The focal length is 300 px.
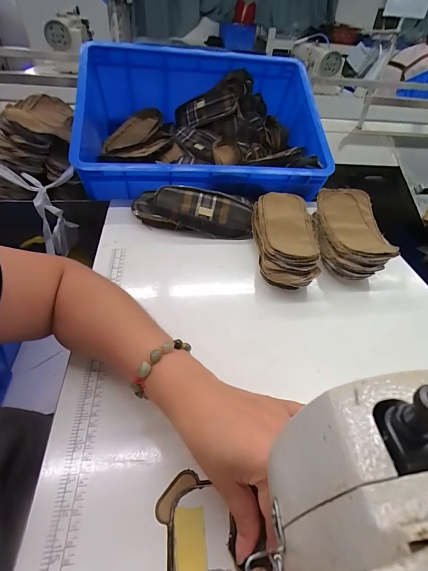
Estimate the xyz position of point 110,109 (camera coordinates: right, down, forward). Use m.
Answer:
(-0.295, -0.500, 0.850)

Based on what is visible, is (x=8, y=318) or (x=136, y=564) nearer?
(x=136, y=564)

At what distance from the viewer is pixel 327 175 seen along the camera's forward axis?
62.4 centimetres

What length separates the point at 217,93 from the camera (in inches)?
28.78

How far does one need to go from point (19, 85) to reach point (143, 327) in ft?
2.741

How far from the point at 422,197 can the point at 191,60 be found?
743mm

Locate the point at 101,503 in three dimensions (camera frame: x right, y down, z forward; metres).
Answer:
(-0.094, 0.183, 0.252)

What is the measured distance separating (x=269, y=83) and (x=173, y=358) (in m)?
0.766

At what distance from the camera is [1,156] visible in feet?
1.808

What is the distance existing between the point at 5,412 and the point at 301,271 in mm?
402

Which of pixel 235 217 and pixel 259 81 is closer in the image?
pixel 235 217

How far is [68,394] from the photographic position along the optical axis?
315mm

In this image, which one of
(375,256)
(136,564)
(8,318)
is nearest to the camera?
(136,564)

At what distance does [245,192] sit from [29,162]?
425mm

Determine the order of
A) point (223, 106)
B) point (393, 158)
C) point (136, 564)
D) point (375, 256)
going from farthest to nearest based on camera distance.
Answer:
1. point (393, 158)
2. point (223, 106)
3. point (375, 256)
4. point (136, 564)

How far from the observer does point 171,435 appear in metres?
0.295

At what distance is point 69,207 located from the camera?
604 millimetres

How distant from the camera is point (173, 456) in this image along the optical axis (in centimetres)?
28.1

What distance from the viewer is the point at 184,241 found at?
52.8cm

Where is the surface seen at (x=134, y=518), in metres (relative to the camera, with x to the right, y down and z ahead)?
(-0.066, 0.192, 0.247)

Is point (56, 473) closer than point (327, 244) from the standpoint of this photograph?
Yes

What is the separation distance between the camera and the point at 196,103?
2.512 ft

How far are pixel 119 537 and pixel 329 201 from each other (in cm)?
56.7
